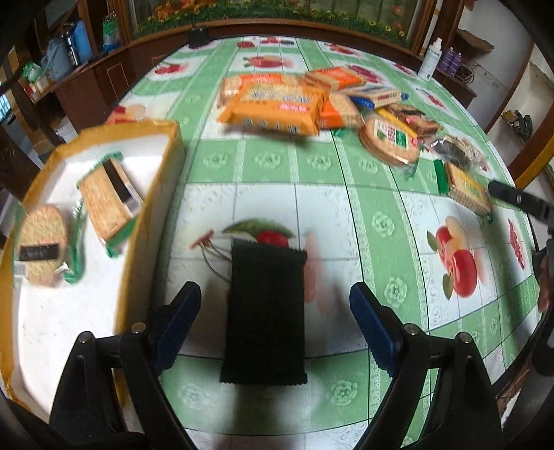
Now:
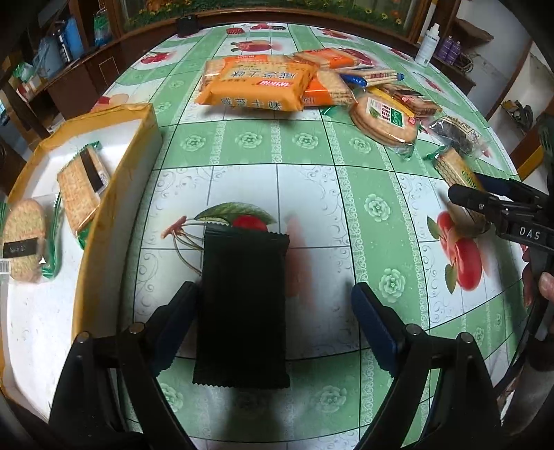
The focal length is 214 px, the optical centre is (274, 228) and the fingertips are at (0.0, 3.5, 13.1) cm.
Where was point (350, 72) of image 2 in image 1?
[359, 94]
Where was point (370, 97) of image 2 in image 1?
[377, 119]
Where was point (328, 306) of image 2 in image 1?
[341, 310]
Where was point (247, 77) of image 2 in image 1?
[267, 100]
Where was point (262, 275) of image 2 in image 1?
[286, 283]
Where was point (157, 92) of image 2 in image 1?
[175, 106]
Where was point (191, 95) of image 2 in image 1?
[210, 112]
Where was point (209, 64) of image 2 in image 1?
[226, 82]
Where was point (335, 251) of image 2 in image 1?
[347, 262]
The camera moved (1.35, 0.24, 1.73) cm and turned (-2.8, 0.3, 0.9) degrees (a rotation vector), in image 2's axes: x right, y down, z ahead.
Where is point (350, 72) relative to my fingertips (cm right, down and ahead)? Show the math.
Match in image 1: (359, 94)
Lens distortion: too large to triangulate
Estimated depth ≈ 18.4 cm
Right of the camera ≈ 8.7 cm
Down from the camera ≈ -17.9 cm
From the fingertips = (right, down, depth) - fingertips = (8.7, -17.9, 18.4) - (0.0, 3.5, 13.1) = (8.7, -21.4, 5.3) cm
Between the fingers? no
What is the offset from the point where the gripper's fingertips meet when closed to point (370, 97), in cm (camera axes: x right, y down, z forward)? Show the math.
Match in image 1: (377, 119)
Lens distortion: too large to triangulate
Estimated depth ≈ 18.5 cm
Right of the camera ≈ 10.5 cm
Down from the camera ≈ -14.4 cm
From the fingertips = (right, down, depth) - fingertips = (10.5, -14.4, 18.5) - (0.0, 3.5, 13.1) = (10.5, -17.9, 5.4) cm
Between the fingers? no
